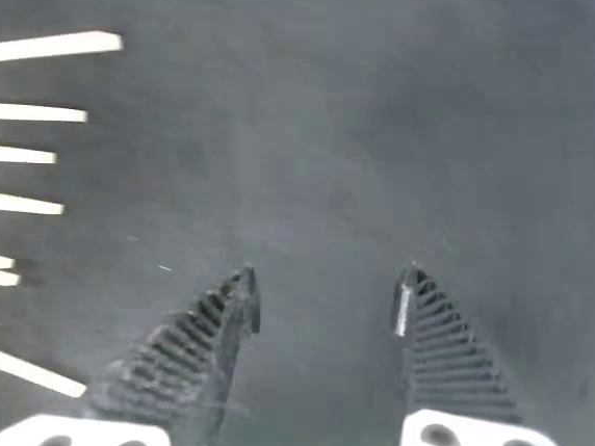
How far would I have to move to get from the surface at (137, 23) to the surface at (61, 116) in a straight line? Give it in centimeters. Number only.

4.8

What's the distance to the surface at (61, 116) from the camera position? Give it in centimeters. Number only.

18.6

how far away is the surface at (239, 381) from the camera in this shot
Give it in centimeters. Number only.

21.8

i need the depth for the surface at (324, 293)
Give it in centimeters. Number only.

21.2

